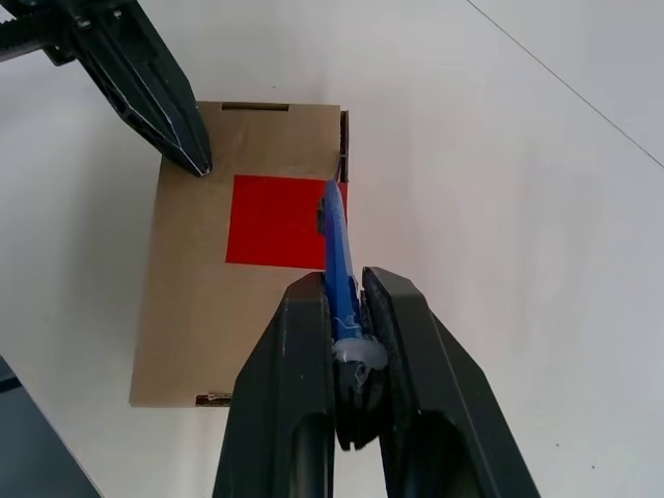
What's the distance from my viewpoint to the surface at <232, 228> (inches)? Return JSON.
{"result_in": 6.7}
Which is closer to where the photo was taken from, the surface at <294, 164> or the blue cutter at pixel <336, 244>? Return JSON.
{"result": "blue cutter at pixel <336, 244>"}
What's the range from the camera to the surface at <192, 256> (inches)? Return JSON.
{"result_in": 6.5}
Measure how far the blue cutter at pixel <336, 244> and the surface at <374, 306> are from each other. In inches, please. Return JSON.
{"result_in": 0.8}
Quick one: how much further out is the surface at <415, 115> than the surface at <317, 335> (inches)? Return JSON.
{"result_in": 8.4}
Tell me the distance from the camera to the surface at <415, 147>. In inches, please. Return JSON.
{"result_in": 10.7}
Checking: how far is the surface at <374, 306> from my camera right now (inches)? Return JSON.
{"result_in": 3.1}
